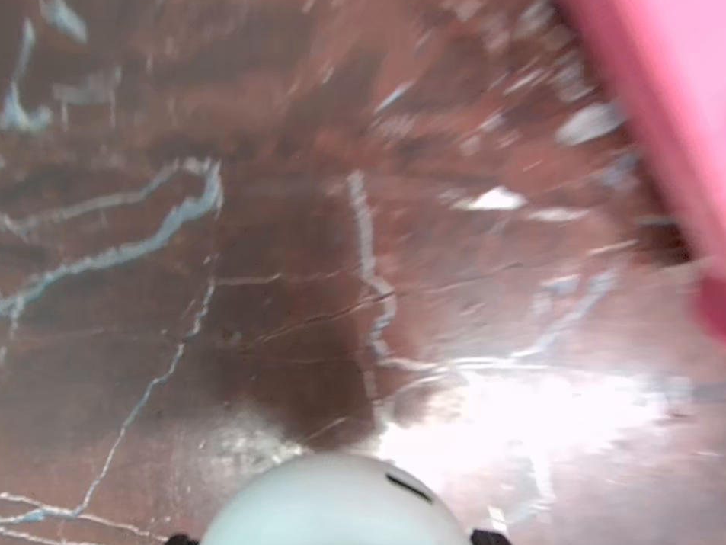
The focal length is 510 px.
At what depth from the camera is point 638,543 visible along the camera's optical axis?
5.63 inches

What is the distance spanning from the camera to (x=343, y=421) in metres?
0.129

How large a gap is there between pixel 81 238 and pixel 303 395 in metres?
0.063

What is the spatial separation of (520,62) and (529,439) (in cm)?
8.6

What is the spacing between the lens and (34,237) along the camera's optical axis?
114 mm

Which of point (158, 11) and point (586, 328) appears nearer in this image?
point (158, 11)

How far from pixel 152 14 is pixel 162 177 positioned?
32 mm

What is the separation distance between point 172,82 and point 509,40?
0.074 metres

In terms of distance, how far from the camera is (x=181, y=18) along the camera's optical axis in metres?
0.107

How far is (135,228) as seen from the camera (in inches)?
4.55

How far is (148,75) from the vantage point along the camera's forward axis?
0.358 ft

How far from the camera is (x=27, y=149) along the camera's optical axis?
0.110 metres

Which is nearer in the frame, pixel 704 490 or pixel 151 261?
pixel 151 261

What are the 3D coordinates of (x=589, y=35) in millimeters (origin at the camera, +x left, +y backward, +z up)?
(-49, -114, 49)

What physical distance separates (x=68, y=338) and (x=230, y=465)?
5.0 cm

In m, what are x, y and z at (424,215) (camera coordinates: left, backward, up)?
(-0.014, -0.120, 0.013)

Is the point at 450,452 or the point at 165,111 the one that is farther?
the point at 450,452

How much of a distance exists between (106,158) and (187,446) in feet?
0.224

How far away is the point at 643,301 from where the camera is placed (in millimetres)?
129

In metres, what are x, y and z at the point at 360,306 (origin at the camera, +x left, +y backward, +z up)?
(0.001, -0.124, -0.008)

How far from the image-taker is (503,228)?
0.122 meters
